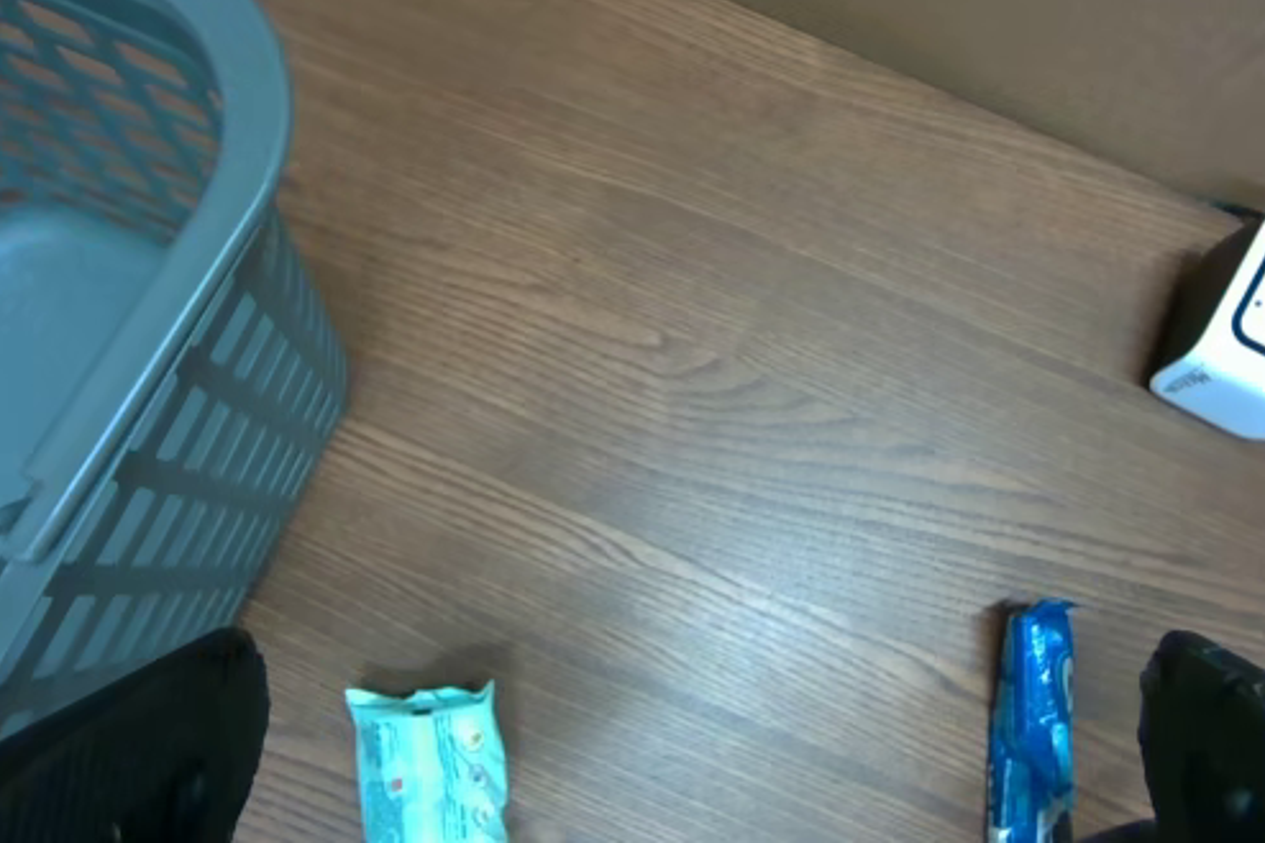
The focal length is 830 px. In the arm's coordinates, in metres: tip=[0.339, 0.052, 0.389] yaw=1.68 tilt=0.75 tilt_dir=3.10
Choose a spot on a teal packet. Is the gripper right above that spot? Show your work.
Teal packet: at (428, 736)
Spot straight below the gripper: (590, 635)
Gap right in the picture ≈ -0.079 m
Gap up in the picture ≈ -0.049 m
Picture right, in the arm's axes = (cos(yaw), sin(yaw)) = (cos(1.68), sin(1.68)) = (-0.109, 0.994)
Picture up, in the arm's axes = (-sin(yaw), cos(yaw)) = (-0.994, -0.109)
Move = gap right × picture right + gap up × picture up = -0.079 × (-0.109, 0.994) + (-0.049) × (-0.994, -0.109) = (0.057, -0.073) m
Target = tip + move = (0.339, 0.052) + (0.057, -0.073) = (0.396, -0.021) m
Distance to move = √(0.057² + (-0.073)²) = 0.093 m
Lined up (within 0.02 m)? 0.093 ≥ 0.02, so no
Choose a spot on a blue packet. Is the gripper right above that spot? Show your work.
Blue packet: at (1033, 718)
Spot straight below the gripper: (590, 635)
Gap right in the picture ≈ 0.244 m
Gap up in the picture ≈ -0.042 m
Picture right, in the arm's axes = (cos(yaw), sin(yaw)) = (cos(1.68), sin(1.68)) = (-0.109, 0.994)
Picture up, in the arm's axes = (-sin(yaw), cos(yaw)) = (-0.994, -0.109)
Move = gap right × picture right + gap up × picture up = 0.244 × (-0.109, 0.994) + (-0.042) × (-0.994, -0.109) = (0.015, 0.247) m
Target = tip + move = (0.339, 0.052) + (0.015, 0.247) = (0.354, 0.299) m
Distance to move = √(0.015² + 0.247²) = 0.247 m
Lined up (within 0.02 m)? 0.247 ≥ 0.02, so no
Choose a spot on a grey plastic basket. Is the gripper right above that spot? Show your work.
Grey plastic basket: at (111, 367)
Spot straight below the gripper: (590, 635)
Gap right in the picture ≈ -0.134 m
Gap up in the picture ≈ 0.068 m
Picture right, in the arm's axes = (cos(yaw), sin(yaw)) = (cos(1.68), sin(1.68)) = (-0.109, 0.994)
Picture up, in the arm's axes = (-sin(yaw), cos(yaw)) = (-0.994, -0.109)
Move = gap right × picture right + gap up × picture up = -0.134 × (-0.109, 0.994) + 0.068 × (-0.994, -0.109) = (-0.053, -0.141) m
Target = tip + move = (0.339, 0.052) + (-0.053, -0.141) = (0.286, -0.089) m
Distance to move = √((-0.053)² + (-0.141)²) = 0.151 m
Lined up (within 0.02 m)? 0.151 ≥ 0.02, so no
